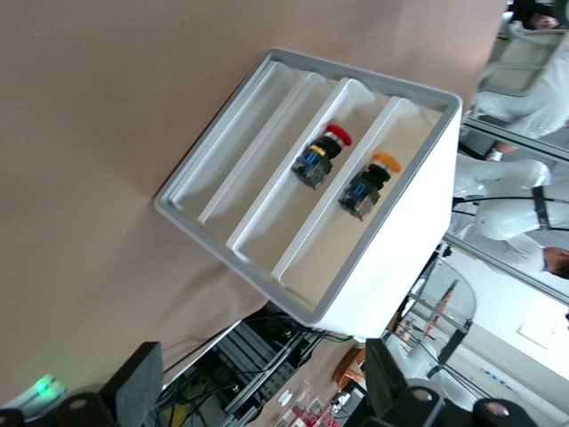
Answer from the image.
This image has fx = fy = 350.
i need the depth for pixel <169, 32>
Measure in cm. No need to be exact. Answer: 38 cm
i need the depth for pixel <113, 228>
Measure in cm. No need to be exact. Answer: 45 cm
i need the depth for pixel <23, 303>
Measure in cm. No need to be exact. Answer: 41 cm
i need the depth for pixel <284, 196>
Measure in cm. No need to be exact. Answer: 42 cm
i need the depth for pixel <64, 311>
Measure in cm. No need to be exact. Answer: 45 cm
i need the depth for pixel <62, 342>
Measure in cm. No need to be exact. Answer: 47 cm
